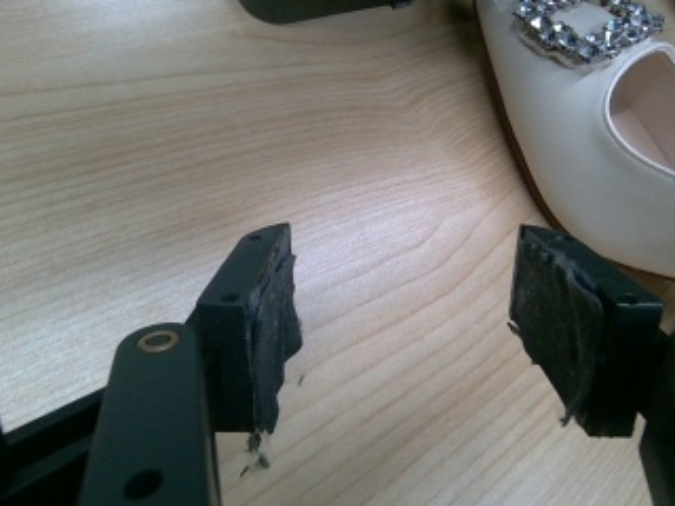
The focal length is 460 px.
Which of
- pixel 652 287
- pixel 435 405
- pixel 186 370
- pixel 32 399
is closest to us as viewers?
pixel 186 370

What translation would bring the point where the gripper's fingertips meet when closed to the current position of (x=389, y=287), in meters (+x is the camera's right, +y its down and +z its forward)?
(0.001, 0.009, 0.034)

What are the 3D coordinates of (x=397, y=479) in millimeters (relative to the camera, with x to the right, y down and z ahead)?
(17, 62, 124)

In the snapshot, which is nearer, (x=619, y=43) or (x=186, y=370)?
(x=186, y=370)

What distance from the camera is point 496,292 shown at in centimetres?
15.7

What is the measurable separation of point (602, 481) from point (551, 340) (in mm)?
90

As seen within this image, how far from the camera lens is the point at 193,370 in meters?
0.064

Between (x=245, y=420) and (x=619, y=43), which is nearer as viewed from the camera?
(x=245, y=420)

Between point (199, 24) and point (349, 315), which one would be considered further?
point (199, 24)

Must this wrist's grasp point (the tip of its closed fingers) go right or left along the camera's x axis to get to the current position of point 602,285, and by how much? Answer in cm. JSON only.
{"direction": "right", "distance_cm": 2.7}

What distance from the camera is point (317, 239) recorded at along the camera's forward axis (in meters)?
0.145

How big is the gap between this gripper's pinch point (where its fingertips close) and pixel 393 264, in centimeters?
3.8

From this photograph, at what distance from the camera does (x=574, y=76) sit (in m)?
0.159

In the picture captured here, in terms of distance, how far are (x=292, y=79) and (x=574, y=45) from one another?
101 mm

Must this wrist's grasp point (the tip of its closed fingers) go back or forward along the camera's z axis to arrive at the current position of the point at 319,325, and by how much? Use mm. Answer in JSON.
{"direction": "forward", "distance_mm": 23}

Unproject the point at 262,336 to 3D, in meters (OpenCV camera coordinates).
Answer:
(-0.013, 0.014, 0.078)

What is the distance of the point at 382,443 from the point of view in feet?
0.414

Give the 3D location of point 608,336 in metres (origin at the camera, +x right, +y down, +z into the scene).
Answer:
(0.042, 0.013, 0.069)

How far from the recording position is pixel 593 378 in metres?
0.072

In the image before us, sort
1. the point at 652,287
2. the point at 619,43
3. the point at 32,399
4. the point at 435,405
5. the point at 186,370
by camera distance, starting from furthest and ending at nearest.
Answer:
the point at 652,287 > the point at 619,43 > the point at 435,405 > the point at 32,399 > the point at 186,370

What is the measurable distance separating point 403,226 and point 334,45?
8.0 cm

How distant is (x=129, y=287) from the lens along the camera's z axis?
12.3 cm

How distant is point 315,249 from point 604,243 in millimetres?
106

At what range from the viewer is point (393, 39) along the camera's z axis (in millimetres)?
191

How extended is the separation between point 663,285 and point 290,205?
15.8 centimetres

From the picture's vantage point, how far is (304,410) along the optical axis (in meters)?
0.124

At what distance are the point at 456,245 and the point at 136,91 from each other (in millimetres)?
116
